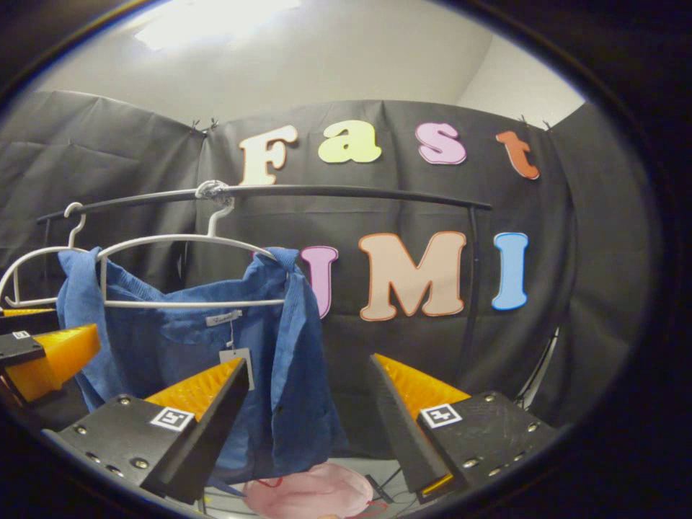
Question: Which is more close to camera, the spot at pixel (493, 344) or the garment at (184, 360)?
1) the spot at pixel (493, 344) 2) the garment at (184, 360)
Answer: 2) the garment at (184, 360)

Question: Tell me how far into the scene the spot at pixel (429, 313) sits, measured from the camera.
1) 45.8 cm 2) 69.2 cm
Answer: 2) 69.2 cm

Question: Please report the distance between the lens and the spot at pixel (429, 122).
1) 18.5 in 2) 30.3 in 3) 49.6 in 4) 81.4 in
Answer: 2) 30.3 in

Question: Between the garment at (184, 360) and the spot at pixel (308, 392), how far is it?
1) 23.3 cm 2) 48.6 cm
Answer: 1) 23.3 cm

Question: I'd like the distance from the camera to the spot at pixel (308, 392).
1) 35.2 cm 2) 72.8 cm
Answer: 1) 35.2 cm

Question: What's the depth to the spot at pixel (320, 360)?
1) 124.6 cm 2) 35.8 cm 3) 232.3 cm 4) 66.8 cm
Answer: 2) 35.8 cm

